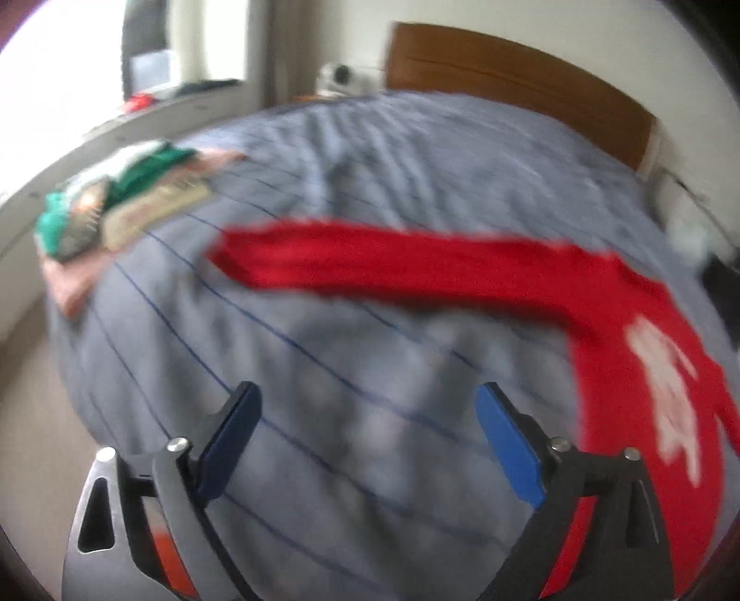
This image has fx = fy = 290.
Question: At what distance from the camera does pixel (482, 184) appear? (Unit: inches) A rough figure will do. Don't use digits.
Answer: Fifteen inches.

Question: At what distance from the camera does pixel (445, 113) appear? (Unit: inches) A rough figure will do. Don't use digits.
Answer: Thirty-four inches.

Question: At what distance from the camera does pixel (303, 70) appear? (Unit: inches) A rough figure will do. Don't use digits.
Answer: Fifty-one inches.

Question: At what distance from the camera does pixel (492, 139) appear? (Unit: inches) A rough figure will do. Don't use digits.
Answer: Twenty-seven inches.

Question: At what distance from the camera does pixel (526, 229) appear? (Unit: inches) A rough figure will do. Don't use digits.
Answer: Eleven inches.

Question: At what distance from the camera does pixel (412, 431) appear? (Unit: inches) A rough figure will do. Don't use digits.
Answer: Five inches.

